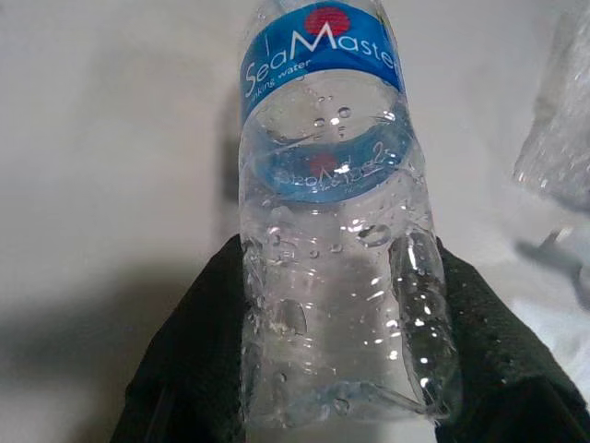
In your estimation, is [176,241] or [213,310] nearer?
[213,310]

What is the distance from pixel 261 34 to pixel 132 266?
8.0 centimetres

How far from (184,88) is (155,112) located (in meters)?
0.02

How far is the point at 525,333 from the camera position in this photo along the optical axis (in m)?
0.07

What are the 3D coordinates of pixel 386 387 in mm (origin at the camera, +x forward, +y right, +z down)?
(69, 16, 31)

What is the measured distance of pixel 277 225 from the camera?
0.09 metres

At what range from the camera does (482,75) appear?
0.23m

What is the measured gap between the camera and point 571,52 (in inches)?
9.92

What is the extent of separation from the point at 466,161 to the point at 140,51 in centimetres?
15.8

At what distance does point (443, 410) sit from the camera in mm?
66

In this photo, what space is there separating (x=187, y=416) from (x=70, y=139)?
0.11 metres

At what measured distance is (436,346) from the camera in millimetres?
69

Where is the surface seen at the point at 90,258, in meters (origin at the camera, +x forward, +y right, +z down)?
(0.114, -0.063, 0.012)

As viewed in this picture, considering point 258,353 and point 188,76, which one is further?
point 188,76

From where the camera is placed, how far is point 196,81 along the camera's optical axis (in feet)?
0.53

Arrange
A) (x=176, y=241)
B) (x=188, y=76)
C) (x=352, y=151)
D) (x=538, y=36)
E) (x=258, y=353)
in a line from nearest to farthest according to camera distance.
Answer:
(x=258, y=353)
(x=352, y=151)
(x=176, y=241)
(x=188, y=76)
(x=538, y=36)

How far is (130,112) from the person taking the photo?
145 millimetres

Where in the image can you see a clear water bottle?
(336, 231)
